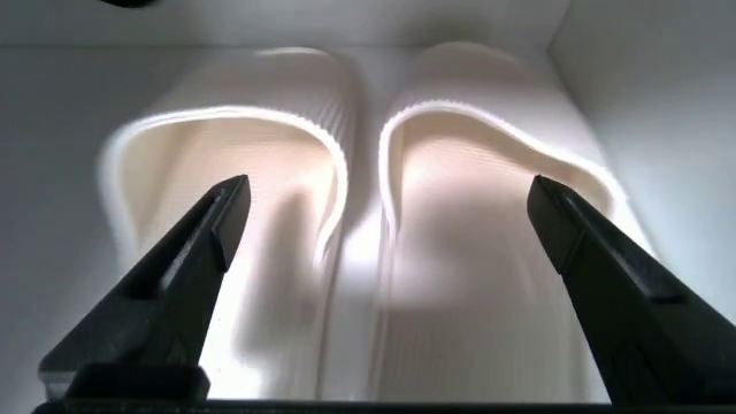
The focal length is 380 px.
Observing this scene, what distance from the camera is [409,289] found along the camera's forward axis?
0.495ft

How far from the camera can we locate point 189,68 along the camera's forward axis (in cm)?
23.1

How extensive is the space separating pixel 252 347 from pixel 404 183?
91mm

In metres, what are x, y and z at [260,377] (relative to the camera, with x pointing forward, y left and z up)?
(0.136, 0.038, -0.063)

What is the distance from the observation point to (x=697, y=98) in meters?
0.144

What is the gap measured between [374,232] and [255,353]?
2.65 inches

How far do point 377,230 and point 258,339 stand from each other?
6.6 centimetres

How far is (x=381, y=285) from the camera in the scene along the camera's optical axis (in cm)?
15.3

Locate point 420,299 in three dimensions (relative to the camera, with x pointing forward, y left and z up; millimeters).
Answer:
(149, -21, -37)

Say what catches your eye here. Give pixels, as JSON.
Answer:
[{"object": "cream ribbed foam slippers", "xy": [461, 219]}]

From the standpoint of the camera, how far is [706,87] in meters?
0.141

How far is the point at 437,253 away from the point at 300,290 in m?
0.058

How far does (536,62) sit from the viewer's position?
239 mm

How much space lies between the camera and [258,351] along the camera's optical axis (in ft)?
0.462

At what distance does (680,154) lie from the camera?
152mm
